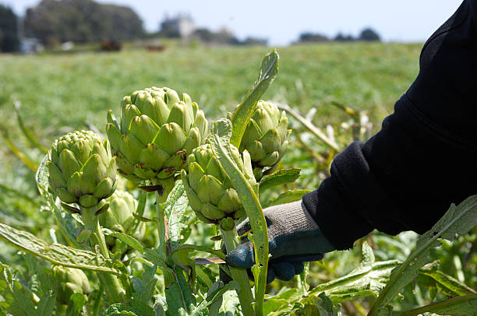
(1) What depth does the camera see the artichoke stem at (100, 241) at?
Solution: Approx. 83.6 centimetres.
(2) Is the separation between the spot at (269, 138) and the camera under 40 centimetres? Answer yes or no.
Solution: No.
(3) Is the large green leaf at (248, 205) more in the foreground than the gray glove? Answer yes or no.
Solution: Yes.
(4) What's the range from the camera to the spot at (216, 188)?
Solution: Approx. 73.5 centimetres.
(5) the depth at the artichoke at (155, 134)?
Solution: Approx. 78.3 centimetres.
